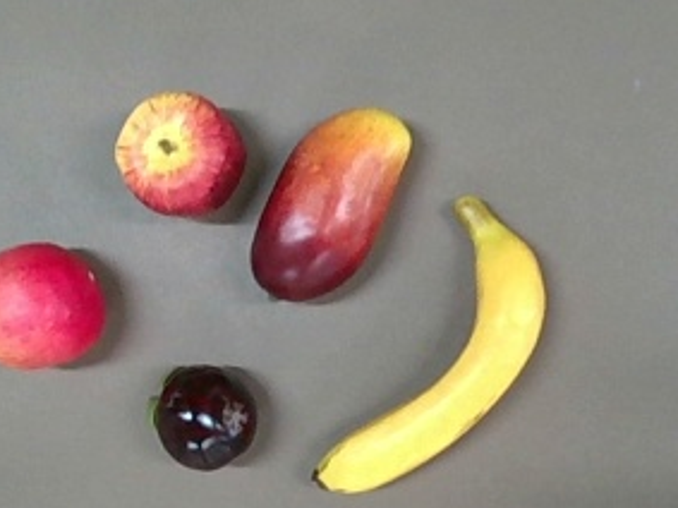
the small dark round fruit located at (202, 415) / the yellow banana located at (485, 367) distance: 16 centimeters
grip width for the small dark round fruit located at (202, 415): 6 centimeters
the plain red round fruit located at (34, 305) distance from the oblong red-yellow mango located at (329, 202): 18 centimeters
